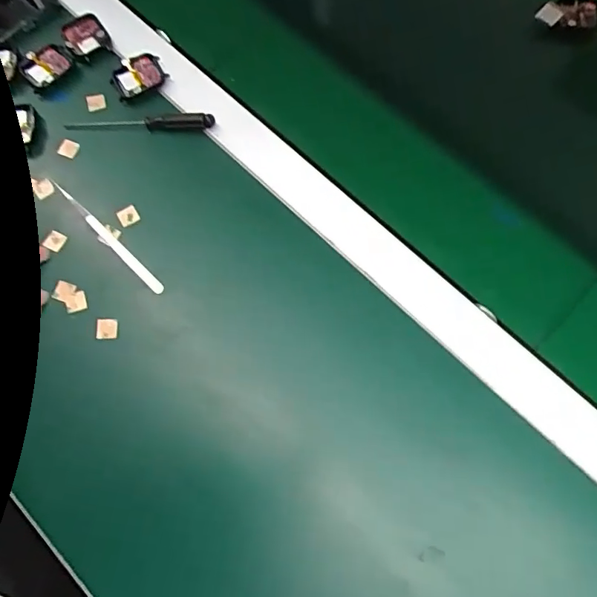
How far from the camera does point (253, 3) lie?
532 mm

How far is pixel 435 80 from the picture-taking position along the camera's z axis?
0.756 m

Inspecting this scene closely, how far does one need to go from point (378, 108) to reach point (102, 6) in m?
0.289

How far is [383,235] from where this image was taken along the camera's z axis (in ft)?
1.422

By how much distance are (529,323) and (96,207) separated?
1.191 feet

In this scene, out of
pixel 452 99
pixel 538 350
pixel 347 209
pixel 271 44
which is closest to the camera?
pixel 538 350

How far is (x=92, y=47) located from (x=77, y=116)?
0.072m

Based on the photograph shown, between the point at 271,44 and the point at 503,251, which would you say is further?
the point at 271,44

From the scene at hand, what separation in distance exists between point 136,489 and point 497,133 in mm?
731

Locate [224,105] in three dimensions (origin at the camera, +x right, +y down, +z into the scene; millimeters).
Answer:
(-66, -173, 474)

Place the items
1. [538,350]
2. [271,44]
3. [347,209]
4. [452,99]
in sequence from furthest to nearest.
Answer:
1. [452,99]
2. [271,44]
3. [347,209]
4. [538,350]

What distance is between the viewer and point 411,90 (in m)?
0.793

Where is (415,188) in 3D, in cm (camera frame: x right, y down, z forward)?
(11.8, -11.2, 53.5)

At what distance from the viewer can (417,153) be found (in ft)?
1.728

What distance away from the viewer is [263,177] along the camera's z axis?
458 mm

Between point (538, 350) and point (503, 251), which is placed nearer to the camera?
point (538, 350)

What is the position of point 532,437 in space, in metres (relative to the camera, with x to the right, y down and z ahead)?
(0.173, 0.103, 0.391)

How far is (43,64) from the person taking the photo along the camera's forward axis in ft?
1.580

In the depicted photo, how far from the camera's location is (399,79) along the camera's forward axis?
77.9cm

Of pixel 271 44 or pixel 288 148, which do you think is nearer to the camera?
pixel 288 148

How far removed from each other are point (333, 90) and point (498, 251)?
0.226 m

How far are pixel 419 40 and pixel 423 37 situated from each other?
10mm

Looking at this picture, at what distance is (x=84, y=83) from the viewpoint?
0.485 metres
